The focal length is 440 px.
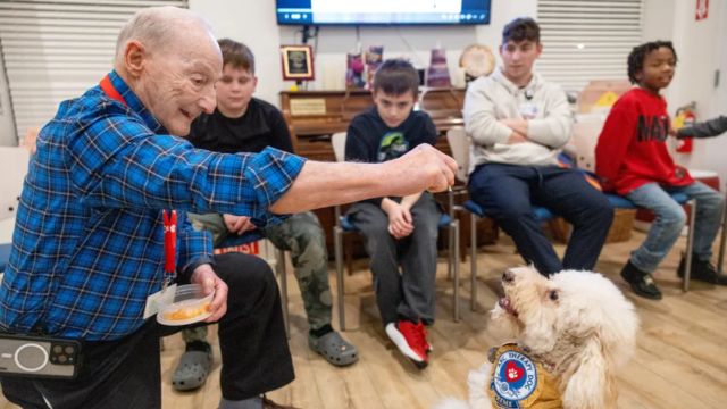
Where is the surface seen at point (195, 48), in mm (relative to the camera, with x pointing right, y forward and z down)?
(-320, 845, -298)

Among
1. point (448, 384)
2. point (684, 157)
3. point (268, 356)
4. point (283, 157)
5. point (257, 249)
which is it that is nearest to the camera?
point (283, 157)

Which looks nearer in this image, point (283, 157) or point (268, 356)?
point (283, 157)

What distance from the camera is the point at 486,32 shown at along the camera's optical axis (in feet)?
12.3

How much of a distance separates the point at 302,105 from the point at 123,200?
2660mm

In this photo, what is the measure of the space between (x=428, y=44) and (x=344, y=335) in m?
2.59

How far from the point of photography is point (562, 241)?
343 cm

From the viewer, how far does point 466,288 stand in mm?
2635

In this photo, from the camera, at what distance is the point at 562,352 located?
1.10 metres

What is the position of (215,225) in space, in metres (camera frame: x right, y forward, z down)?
(-0.61, 1.83, 0.09)

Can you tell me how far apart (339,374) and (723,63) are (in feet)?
13.1

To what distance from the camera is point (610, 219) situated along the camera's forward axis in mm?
2055

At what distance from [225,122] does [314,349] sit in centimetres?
108

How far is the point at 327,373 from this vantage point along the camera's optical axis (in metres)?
1.80

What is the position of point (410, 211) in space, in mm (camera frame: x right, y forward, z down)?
(210, 1970, 33)

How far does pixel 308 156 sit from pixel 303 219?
1.07 meters

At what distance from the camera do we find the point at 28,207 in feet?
2.71

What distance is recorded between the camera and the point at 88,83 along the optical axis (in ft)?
10.7

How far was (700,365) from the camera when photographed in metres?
1.78

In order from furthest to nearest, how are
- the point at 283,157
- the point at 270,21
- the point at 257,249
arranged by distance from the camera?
1. the point at 270,21
2. the point at 257,249
3. the point at 283,157

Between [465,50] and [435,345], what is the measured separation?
8.45 feet

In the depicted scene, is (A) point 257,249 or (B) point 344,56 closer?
(A) point 257,249

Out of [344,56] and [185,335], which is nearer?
[185,335]
